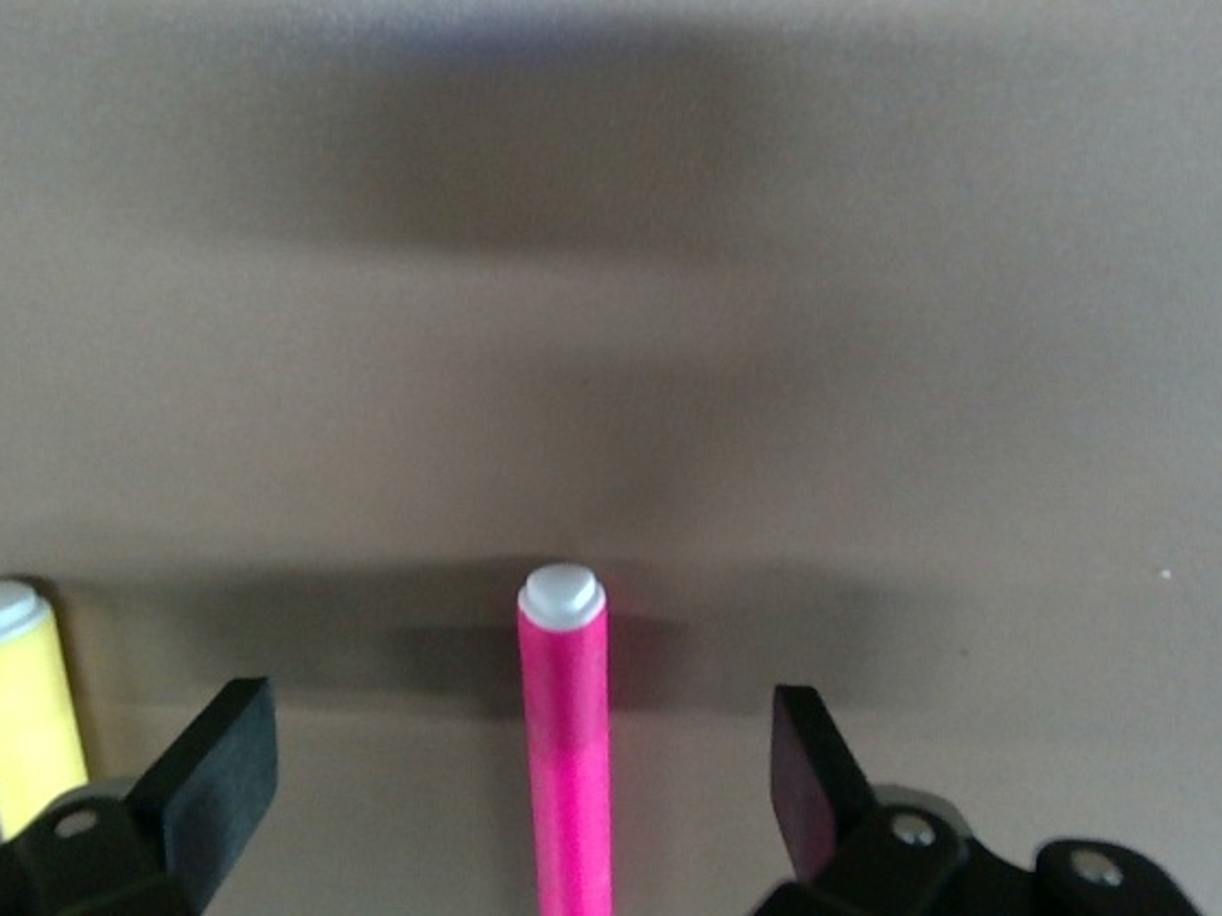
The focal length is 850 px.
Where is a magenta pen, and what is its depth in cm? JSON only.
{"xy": [565, 597], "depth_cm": 14.8}
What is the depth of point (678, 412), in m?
0.14
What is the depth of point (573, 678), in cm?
14.8
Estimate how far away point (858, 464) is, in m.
0.15
